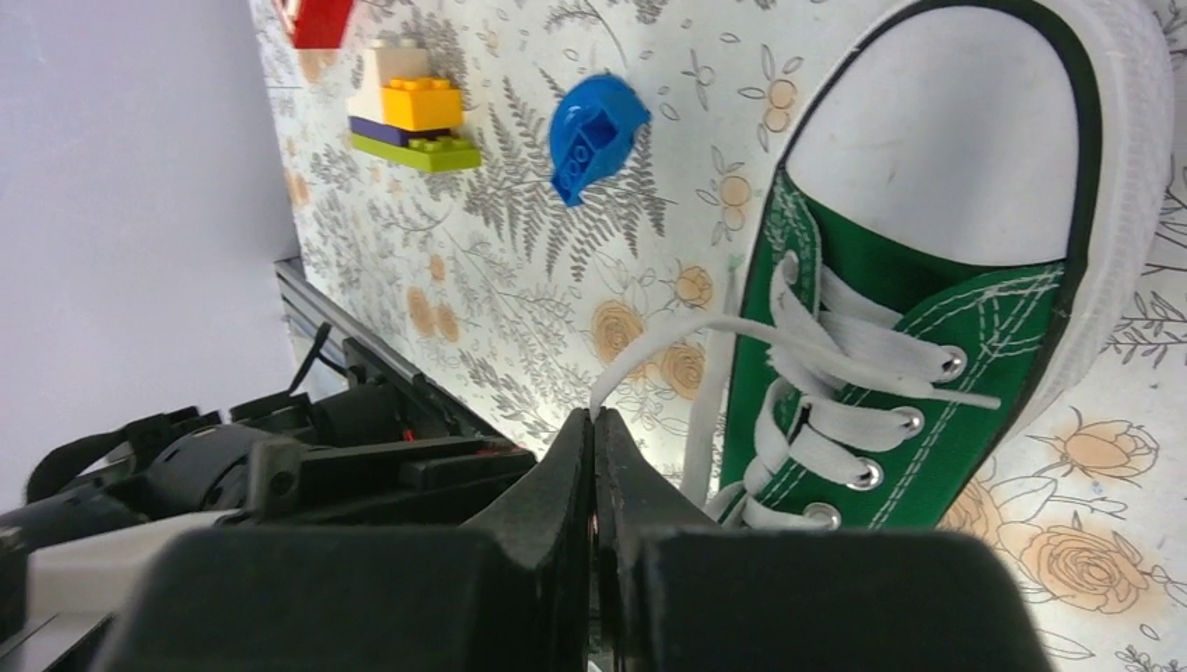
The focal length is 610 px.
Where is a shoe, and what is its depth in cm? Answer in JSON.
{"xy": [966, 189], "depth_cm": 12.7}
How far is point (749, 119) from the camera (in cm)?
20.7
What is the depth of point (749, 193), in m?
0.216
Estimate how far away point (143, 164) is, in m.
0.586
